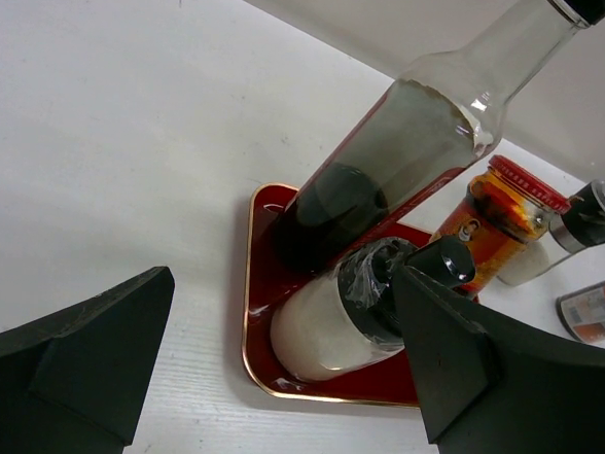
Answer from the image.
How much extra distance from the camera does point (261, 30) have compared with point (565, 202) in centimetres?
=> About 18.3 centimeters
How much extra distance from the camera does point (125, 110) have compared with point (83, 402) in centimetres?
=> About 23.5 centimeters
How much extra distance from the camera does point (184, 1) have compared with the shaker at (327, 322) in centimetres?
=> About 20.3 centimeters
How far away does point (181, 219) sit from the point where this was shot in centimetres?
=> About 29.8 centimeters
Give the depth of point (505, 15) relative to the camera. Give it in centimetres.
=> About 18.0 centimeters
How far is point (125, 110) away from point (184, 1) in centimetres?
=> About 18.7 centimeters
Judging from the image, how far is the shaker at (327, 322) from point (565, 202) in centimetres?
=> About 20.2 centimeters
